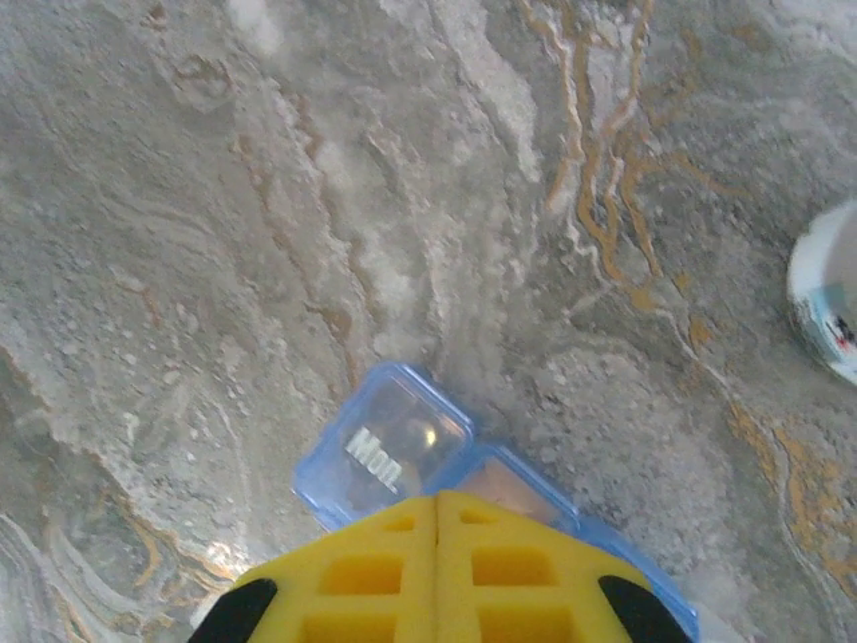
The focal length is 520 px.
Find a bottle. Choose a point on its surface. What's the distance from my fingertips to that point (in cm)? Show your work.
Where the fingertips would meet: pixel (436, 520), depth ≈ 9.3 cm
Bottle: pixel (822, 267), depth ≈ 10.3 cm
Ahead = object depth − fingertip depth = 10.3 − 9.3 = 1.0 cm
Right of the fingertips ≈ 7.7 cm
Down from the fingertips ≈ -4.6 cm
Distance = √(ahead² + right² + down²) = √(1.0² + 7.7² + (-4.6)²) = 9.0 cm
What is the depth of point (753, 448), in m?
0.120
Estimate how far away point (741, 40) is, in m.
0.126
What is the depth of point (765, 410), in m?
0.120
